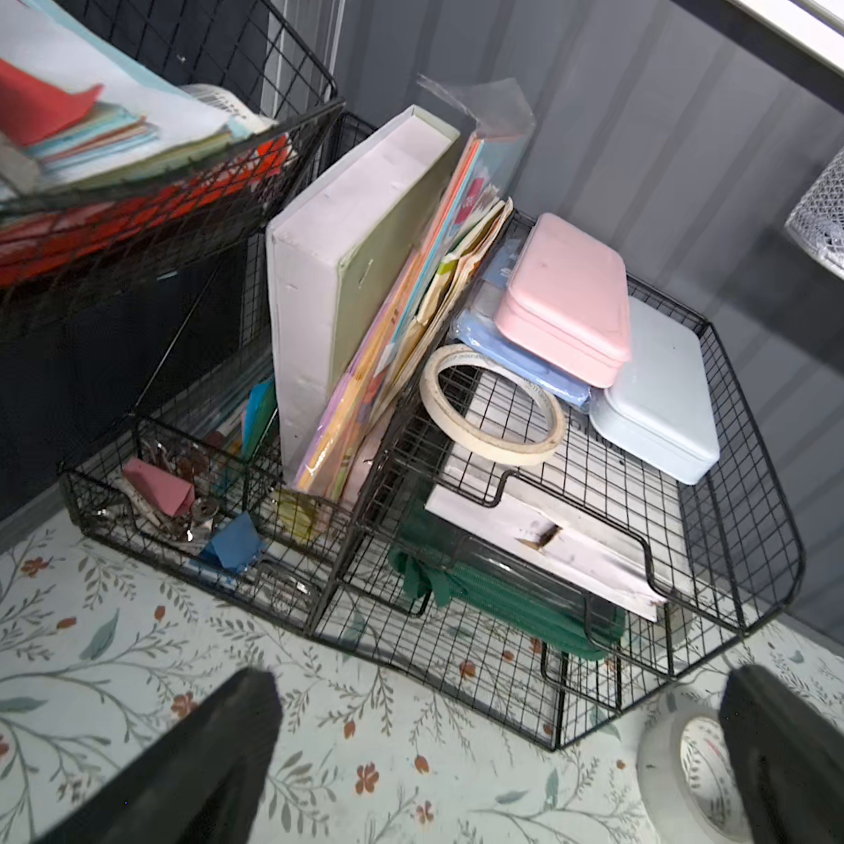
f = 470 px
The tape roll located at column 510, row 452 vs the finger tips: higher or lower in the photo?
In the photo, the tape roll located at column 510, row 452 appears higher than the finger tips.
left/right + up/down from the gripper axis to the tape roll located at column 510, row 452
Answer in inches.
Move 0.4 inches right and 1.7 inches down.
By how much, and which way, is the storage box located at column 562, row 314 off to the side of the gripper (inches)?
Just about 1.6 inches right.
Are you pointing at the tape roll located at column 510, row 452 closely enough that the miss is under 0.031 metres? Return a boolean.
false
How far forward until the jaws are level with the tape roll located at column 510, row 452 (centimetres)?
16.0 centimetres along the approach axis.
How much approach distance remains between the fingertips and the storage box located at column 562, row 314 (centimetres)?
21.6 centimetres in the pointing direction.
